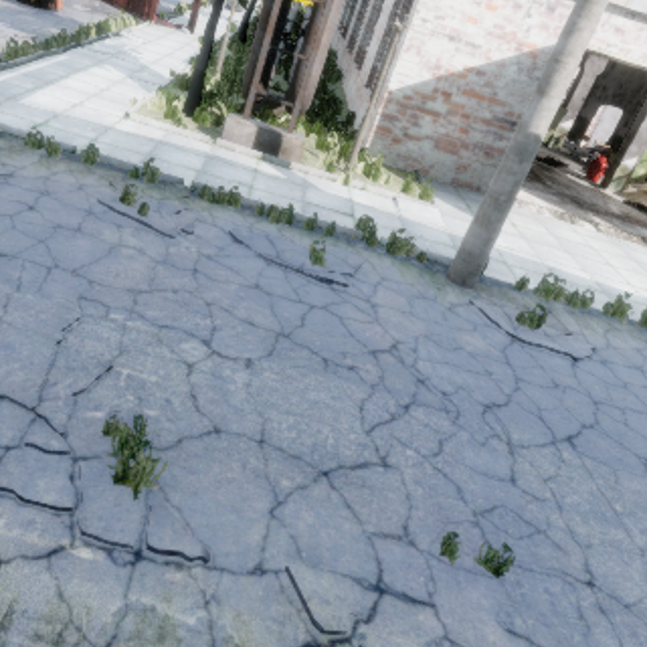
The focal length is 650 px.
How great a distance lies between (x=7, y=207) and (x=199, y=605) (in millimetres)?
5936

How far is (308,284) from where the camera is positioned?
8.93m

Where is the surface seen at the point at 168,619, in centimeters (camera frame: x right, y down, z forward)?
(-98, 182, 410)

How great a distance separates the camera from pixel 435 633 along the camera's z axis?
187 inches

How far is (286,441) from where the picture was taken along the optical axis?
5.93 metres

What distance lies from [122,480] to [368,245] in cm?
709

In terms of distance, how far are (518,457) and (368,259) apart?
14.4ft

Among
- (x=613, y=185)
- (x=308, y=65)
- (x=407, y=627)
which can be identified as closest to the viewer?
(x=407, y=627)

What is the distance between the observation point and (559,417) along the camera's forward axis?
26.4 ft

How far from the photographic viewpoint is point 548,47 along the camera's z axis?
15349 mm

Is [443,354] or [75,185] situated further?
[75,185]

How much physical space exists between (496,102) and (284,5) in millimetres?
5969

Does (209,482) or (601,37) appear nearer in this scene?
(209,482)

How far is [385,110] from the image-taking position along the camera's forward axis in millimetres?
15929

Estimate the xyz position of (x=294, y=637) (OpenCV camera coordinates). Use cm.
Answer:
(-22, 199, 433)

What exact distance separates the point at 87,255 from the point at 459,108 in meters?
11.4

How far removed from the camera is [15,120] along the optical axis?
35.3 ft

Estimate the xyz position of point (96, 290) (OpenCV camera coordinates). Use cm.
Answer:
(-256, -39, 697)

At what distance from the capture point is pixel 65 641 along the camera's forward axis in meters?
3.75

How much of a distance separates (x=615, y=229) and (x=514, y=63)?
5.26 meters

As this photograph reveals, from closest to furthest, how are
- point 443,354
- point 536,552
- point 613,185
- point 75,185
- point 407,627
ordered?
point 407,627, point 536,552, point 443,354, point 75,185, point 613,185

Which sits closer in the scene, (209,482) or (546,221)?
(209,482)

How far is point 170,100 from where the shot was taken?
13.9m
